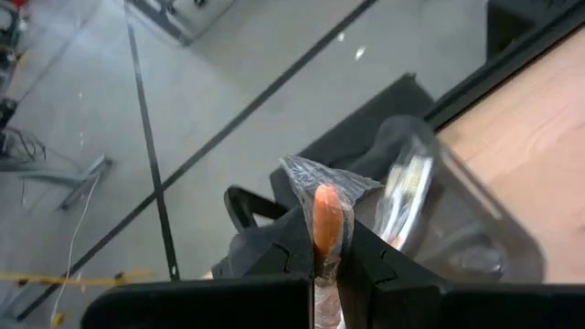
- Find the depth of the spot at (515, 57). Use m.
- roughly 0.252 m
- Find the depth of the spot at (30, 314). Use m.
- roughly 2.217 m
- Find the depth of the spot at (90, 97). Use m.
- roughly 3.016 m
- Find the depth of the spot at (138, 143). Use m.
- roughly 2.226 m
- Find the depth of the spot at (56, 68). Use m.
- roughly 3.965 m
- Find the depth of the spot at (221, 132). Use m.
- roughly 1.771 m
